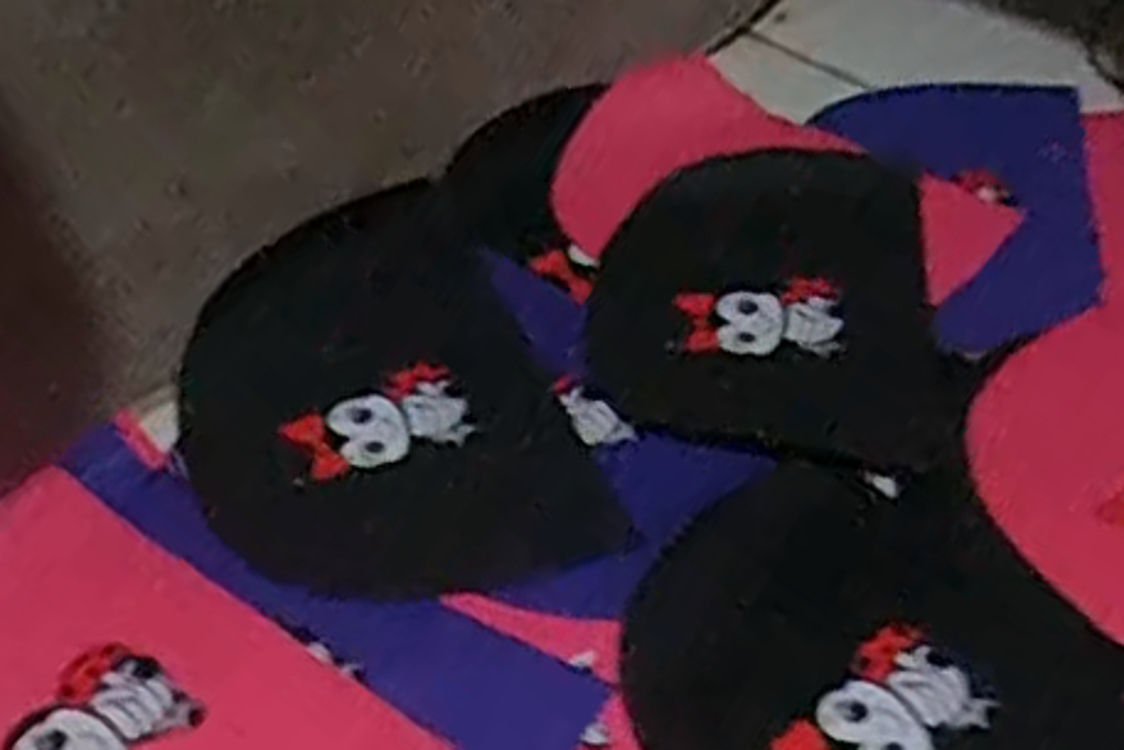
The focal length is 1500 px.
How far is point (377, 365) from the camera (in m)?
0.819
